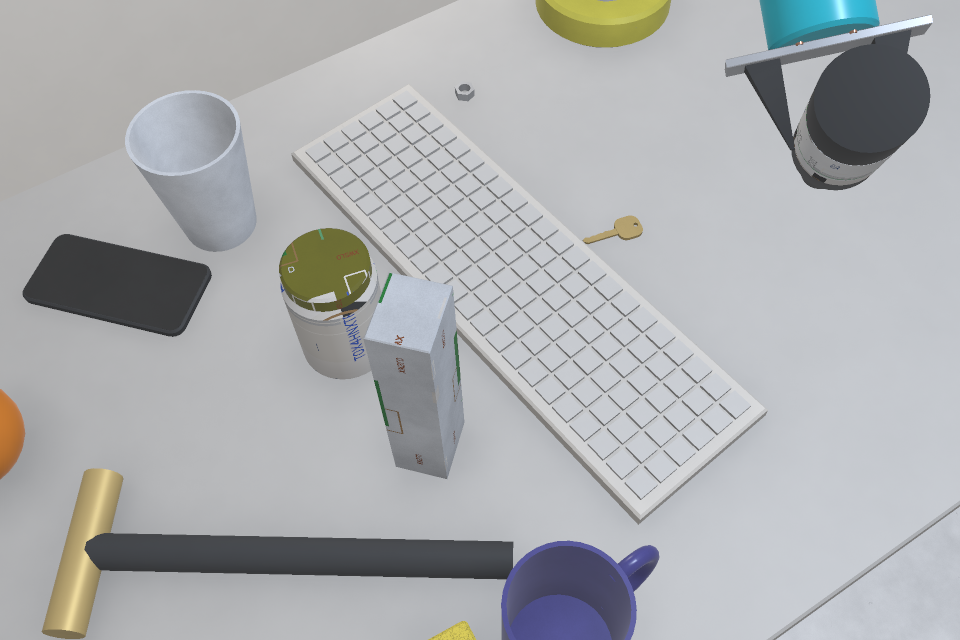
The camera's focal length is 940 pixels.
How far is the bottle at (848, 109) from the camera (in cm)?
51.9
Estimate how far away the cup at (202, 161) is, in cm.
73.1
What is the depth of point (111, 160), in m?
0.843
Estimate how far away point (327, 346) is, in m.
0.673
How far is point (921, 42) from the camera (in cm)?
89.7
